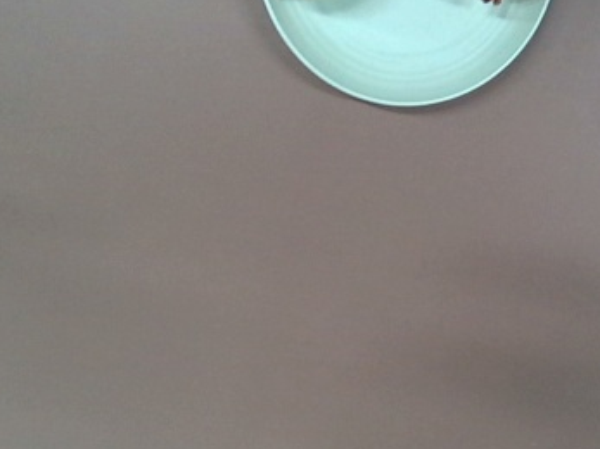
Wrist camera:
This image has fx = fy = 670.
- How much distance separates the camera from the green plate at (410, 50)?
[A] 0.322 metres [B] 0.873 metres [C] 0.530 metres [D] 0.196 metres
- [C] 0.530 metres
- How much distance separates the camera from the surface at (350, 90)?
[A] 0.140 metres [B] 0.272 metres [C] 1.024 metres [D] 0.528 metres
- [D] 0.528 metres
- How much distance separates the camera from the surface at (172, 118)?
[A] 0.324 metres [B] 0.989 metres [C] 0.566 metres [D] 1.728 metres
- [C] 0.566 metres
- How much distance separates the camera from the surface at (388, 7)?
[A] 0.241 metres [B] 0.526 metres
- [B] 0.526 metres
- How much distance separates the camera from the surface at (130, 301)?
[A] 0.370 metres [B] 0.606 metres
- [B] 0.606 metres
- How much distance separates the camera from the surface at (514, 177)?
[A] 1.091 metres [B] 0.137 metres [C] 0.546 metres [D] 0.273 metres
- [C] 0.546 metres
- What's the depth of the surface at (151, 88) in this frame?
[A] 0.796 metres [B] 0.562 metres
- [B] 0.562 metres
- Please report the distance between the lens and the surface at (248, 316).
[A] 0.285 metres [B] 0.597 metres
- [B] 0.597 metres
